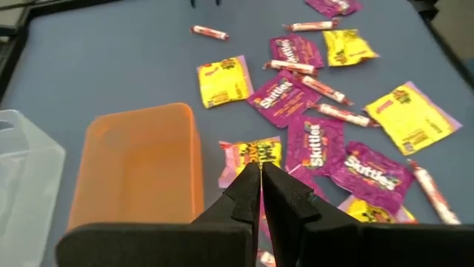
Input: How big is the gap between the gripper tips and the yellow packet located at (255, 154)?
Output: The Euclidean distance from the gripper fingertips to the yellow packet located at (255, 154) is 7.0 inches.
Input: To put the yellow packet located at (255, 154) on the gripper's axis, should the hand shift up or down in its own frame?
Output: In the end effector's frame, the vertical direction toward the yellow packet located at (255, 154) is down.
